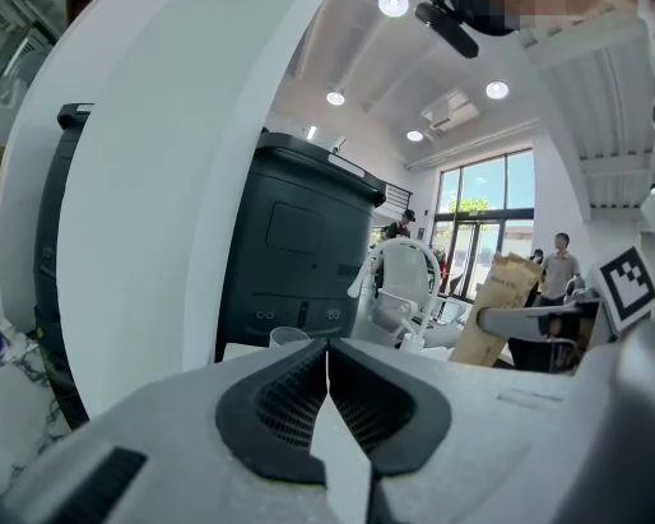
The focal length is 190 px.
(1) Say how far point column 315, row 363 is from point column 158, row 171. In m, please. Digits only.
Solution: 0.240
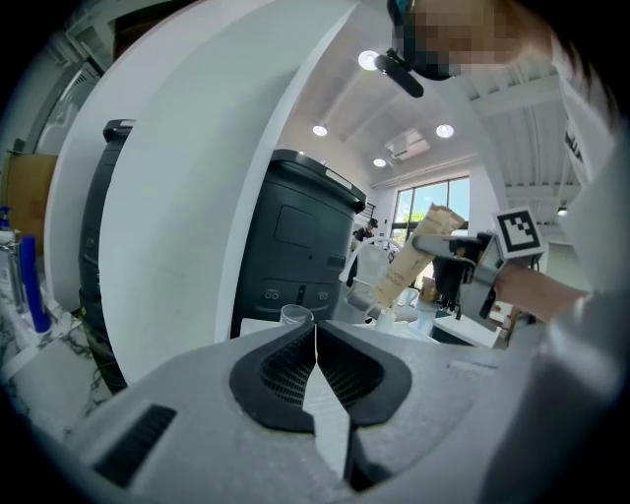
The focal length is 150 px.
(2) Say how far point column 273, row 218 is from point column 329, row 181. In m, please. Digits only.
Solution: 0.236
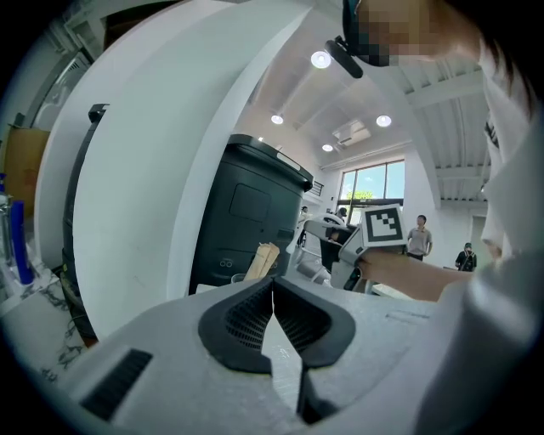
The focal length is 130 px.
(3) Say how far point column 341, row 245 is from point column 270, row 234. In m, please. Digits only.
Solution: 0.390
